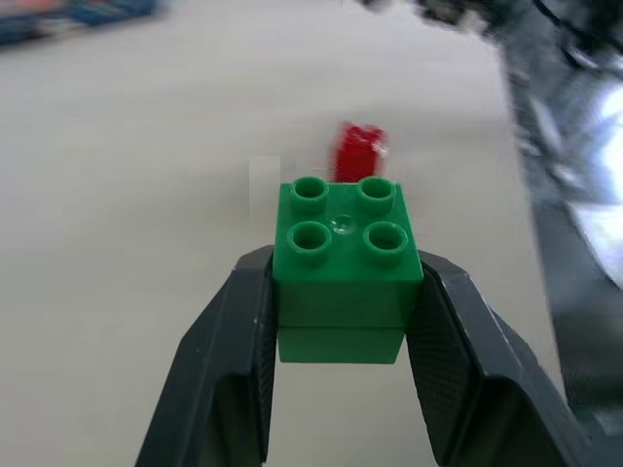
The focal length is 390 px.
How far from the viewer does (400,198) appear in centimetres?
9.3

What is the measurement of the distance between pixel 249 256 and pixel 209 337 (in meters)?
0.024

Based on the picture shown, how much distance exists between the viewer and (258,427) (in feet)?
0.208

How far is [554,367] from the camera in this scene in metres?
0.168

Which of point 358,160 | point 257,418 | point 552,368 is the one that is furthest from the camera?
point 358,160

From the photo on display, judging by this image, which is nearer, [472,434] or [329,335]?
[472,434]

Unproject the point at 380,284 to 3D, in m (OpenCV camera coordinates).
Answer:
(0.014, 0.010, 0.077)

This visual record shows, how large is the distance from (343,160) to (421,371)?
194 millimetres

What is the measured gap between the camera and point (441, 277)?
7.4 cm

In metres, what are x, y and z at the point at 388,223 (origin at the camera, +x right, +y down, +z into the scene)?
(0.016, -0.002, 0.082)

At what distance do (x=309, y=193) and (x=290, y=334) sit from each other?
3.4cm

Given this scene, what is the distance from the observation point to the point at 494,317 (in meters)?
0.065

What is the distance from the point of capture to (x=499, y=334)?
6.2 cm

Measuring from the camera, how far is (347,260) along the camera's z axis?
79 mm

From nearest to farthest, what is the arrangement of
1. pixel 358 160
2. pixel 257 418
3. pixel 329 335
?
pixel 257 418, pixel 329 335, pixel 358 160

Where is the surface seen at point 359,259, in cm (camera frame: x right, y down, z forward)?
(1.0, 0.5, 8.0)

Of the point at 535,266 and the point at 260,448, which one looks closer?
the point at 260,448

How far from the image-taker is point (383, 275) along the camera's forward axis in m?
0.077

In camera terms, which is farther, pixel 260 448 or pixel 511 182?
pixel 511 182

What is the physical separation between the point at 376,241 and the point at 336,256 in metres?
0.010

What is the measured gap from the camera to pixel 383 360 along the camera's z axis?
9.7 centimetres

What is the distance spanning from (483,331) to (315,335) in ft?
0.129
